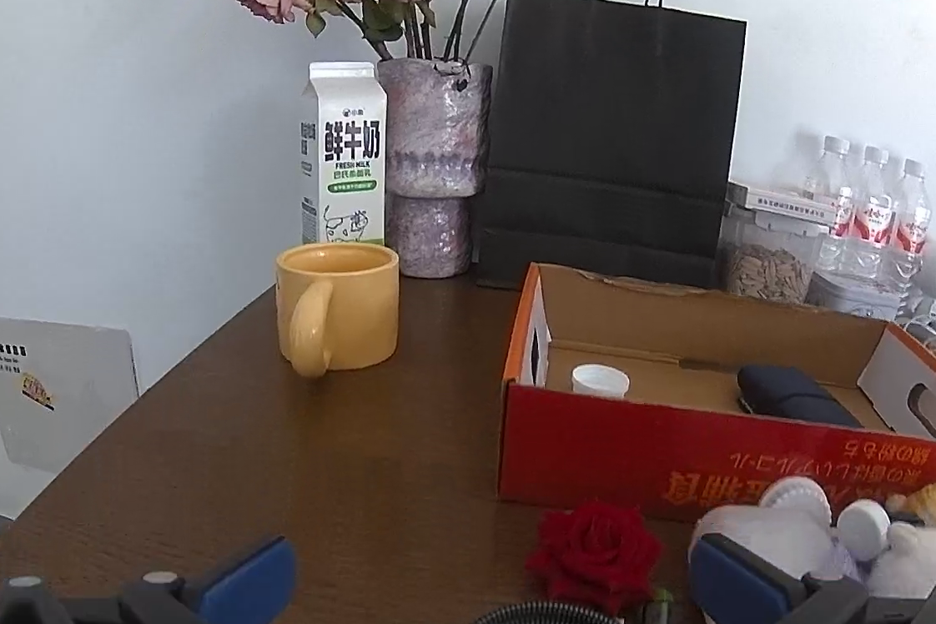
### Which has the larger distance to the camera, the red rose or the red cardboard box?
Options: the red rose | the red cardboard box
the red cardboard box

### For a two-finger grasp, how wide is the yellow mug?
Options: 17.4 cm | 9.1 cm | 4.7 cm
9.1 cm

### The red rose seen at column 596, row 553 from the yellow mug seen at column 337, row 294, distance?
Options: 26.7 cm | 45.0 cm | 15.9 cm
26.7 cm

